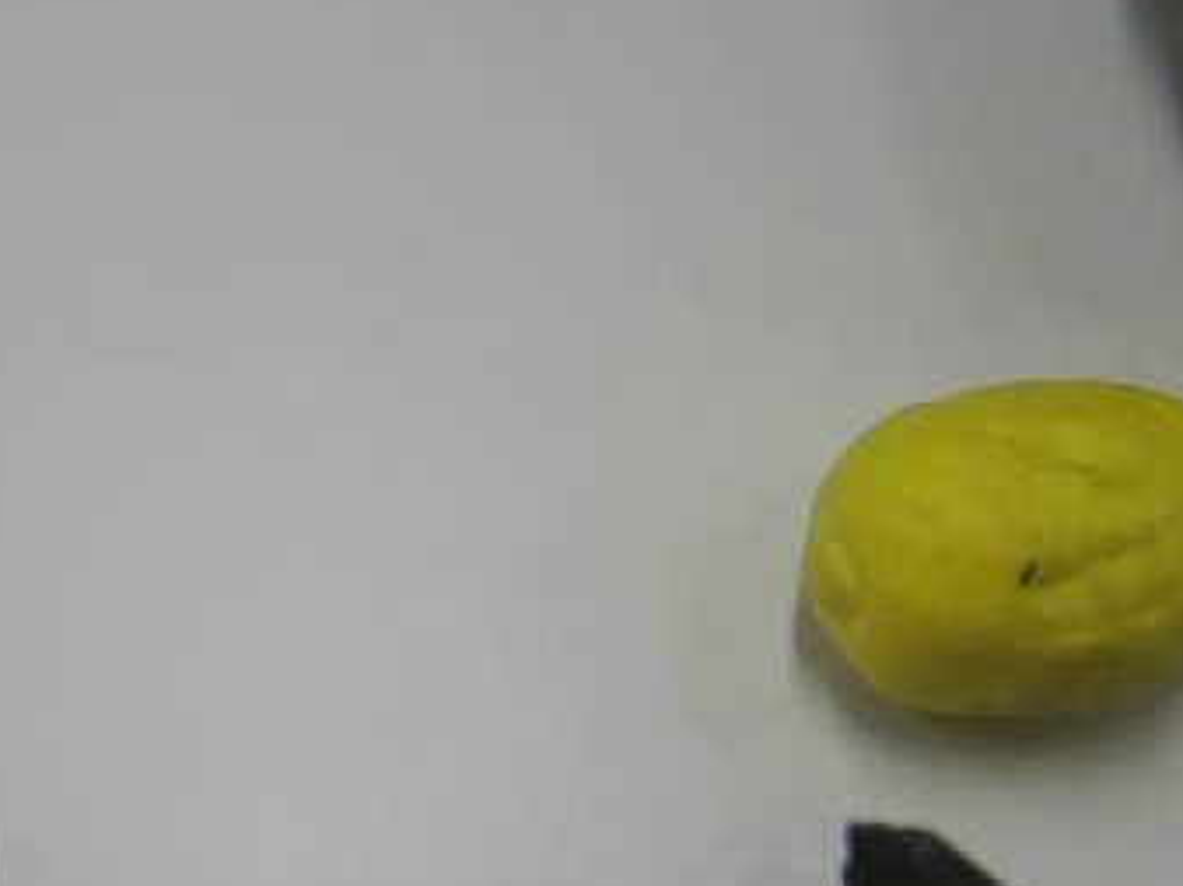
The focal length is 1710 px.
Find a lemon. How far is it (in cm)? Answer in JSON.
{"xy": [1037, 544], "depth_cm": 30.2}
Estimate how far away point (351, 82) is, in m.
0.427
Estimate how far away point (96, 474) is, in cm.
38.2
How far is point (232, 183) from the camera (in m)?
0.416
